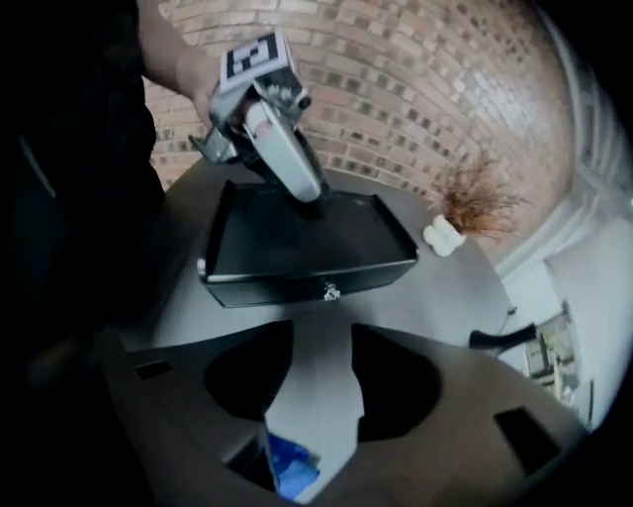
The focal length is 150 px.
In the comparison between pixel (352, 270) and pixel (427, 143), the closer to the camera is pixel (352, 270).
From the viewpoint, pixel (383, 152) is farther than pixel (257, 194) by approximately fourteen inches.
Looking at pixel (392, 310) and pixel (346, 133), what sits nearer the lens is pixel (392, 310).
The estimated distance from pixel (257, 194) to pixel (392, 310) is ten inches.
Relative to the camera, pixel (271, 133) sits at a depth of four inches.
The Euclidean distance from pixel (383, 152) to pixel (352, 270) measures twenty-five inches.
